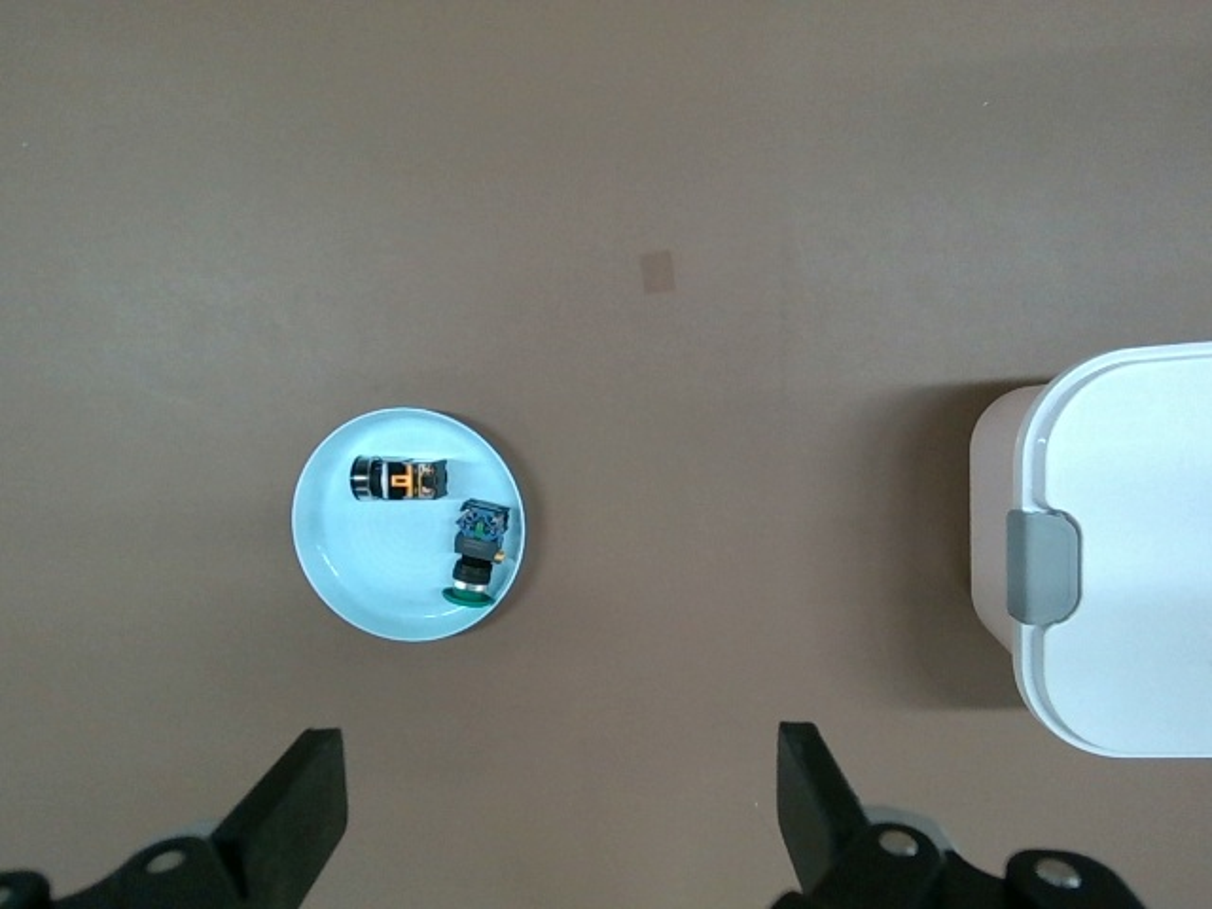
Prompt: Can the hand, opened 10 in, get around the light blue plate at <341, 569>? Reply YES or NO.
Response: YES

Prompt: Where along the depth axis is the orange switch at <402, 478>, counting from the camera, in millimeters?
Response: 548 mm

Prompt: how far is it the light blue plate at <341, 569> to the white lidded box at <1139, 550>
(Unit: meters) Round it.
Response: 0.55 m

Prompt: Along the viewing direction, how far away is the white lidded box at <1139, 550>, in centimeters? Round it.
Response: 40 cm

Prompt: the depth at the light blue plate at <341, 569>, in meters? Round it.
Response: 0.59 m

